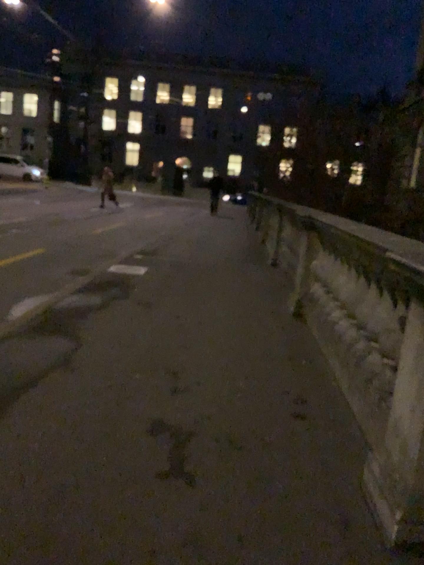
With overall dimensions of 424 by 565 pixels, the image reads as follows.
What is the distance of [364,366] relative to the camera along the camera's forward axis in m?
2.81

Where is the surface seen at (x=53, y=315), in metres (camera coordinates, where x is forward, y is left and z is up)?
(4.40, 1.47, -0.37)

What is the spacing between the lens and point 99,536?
1.73 meters

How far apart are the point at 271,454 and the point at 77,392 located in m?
1.23

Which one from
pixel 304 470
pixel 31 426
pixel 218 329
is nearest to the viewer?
pixel 304 470

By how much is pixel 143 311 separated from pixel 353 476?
2863 millimetres

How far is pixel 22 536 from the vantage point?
170cm

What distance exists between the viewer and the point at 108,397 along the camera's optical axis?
2809 mm

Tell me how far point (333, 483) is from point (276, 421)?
57 cm

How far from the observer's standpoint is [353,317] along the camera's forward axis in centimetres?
322

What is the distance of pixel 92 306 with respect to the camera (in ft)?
15.5

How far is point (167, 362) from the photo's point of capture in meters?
3.43

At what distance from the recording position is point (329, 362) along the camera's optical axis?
11.4 feet

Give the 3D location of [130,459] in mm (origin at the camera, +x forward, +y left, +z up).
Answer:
(2199, 375, -849)

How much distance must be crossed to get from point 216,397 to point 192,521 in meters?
1.10

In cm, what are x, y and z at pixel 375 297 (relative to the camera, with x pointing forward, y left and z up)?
(285, -99, -13)

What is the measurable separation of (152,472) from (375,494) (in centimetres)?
95

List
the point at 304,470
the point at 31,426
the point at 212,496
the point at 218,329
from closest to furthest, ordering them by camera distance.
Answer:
1. the point at 212,496
2. the point at 304,470
3. the point at 31,426
4. the point at 218,329

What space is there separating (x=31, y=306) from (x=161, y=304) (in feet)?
4.25

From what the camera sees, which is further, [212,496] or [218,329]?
[218,329]

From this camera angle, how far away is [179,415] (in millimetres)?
2652

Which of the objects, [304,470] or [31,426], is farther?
[31,426]

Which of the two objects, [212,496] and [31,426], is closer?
[212,496]
